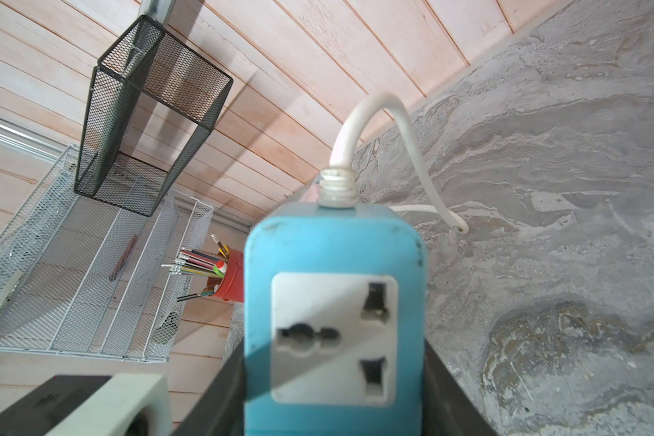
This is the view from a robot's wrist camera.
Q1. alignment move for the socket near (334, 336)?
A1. 0.1 centimetres to the left, 2.9 centimetres up

